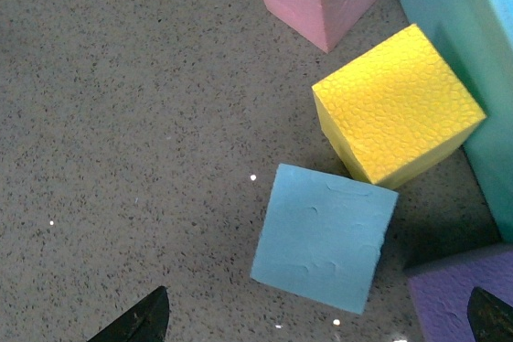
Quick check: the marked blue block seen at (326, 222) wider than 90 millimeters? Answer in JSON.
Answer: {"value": false}
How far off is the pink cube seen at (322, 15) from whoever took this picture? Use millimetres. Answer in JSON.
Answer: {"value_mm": 204}
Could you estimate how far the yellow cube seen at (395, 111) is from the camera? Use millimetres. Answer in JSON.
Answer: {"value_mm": 167}
